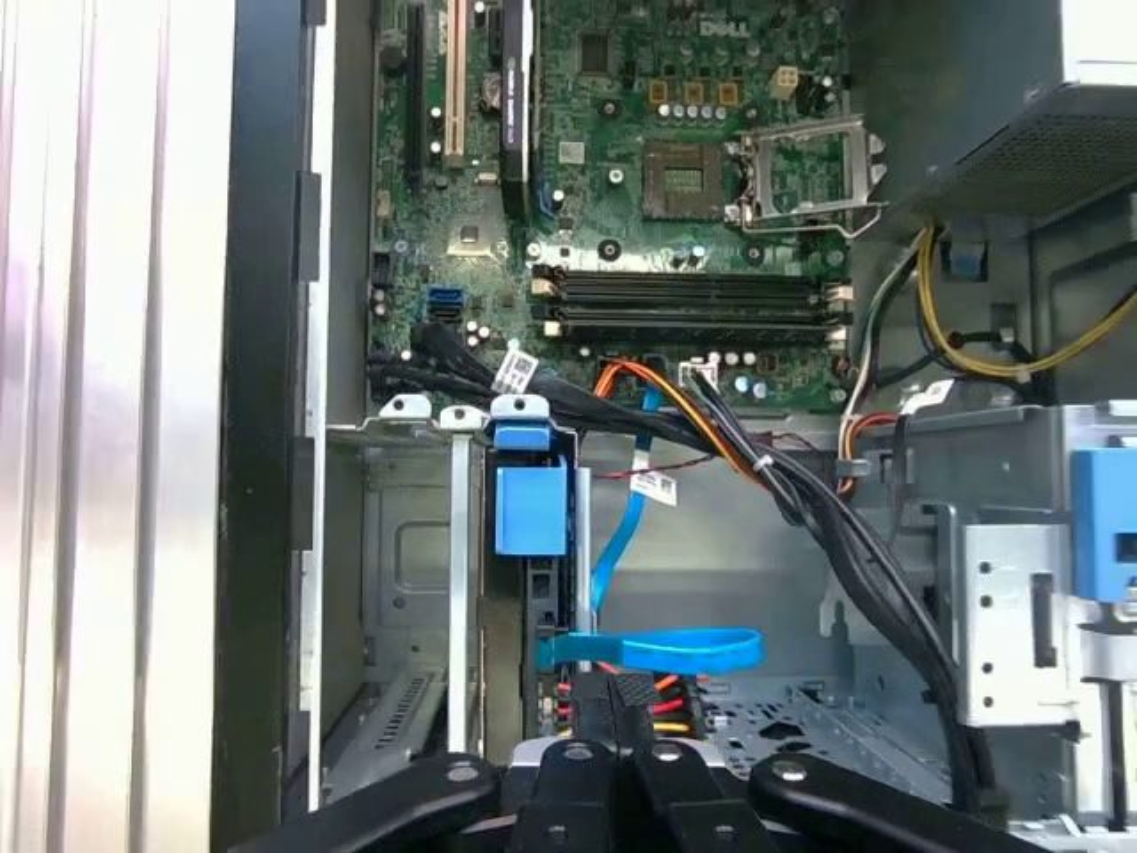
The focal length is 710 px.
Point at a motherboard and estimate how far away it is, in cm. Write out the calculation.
Location: (617, 178)
Edges: (374, 193), (866, 207)
Apparent size = √((866 − 374)² + (207 − 193)²) = 492 px
Physical size ≈ 24.3 cm
Distance = focal length × physical size ÷ apparent size = 710 × 24.3 ÷ 492 = 35.1 cm
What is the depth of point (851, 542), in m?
0.269
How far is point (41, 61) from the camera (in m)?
0.370
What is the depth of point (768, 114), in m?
0.367
